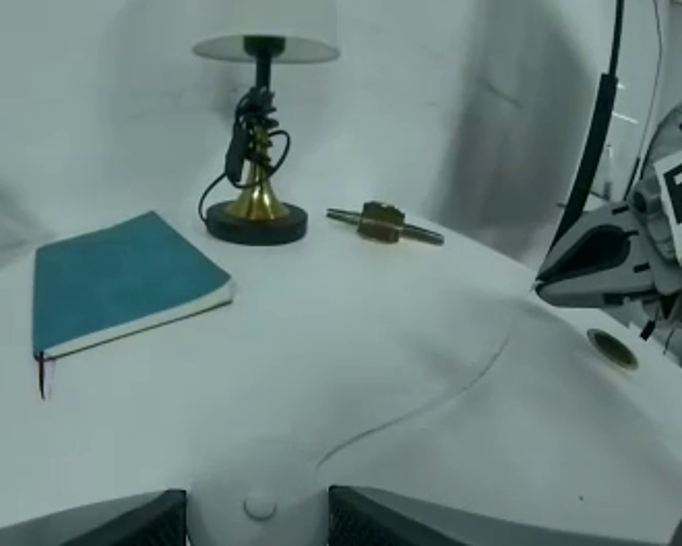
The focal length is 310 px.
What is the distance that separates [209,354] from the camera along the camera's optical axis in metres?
0.189

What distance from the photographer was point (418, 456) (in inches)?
6.08

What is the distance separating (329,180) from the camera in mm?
601

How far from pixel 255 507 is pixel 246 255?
0.928 feet

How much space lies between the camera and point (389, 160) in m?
0.682

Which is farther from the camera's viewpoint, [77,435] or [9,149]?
[9,149]

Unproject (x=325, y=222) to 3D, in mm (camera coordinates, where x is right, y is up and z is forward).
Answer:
(-22, 77, 484)

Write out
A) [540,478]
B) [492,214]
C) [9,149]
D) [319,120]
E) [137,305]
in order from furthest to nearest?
[492,214] → [319,120] → [9,149] → [137,305] → [540,478]

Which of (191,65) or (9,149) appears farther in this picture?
(191,65)

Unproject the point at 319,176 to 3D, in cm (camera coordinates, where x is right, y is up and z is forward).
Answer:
(-3.6, 17.8, 58.3)

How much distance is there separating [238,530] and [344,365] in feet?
0.452

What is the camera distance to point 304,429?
0.155 m

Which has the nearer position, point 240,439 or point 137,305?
point 240,439

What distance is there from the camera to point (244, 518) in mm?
79

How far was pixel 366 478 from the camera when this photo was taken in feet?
0.445

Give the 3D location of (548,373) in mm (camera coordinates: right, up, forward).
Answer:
(182, -77, 248)

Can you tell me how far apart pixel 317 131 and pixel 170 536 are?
57.9 centimetres

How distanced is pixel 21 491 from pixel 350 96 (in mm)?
660

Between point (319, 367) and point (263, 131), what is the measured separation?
0.293m

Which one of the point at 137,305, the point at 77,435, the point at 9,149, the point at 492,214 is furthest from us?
the point at 492,214

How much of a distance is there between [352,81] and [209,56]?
0.260 meters

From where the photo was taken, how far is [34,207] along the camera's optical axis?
0.293m

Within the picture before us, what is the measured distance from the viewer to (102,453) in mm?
107
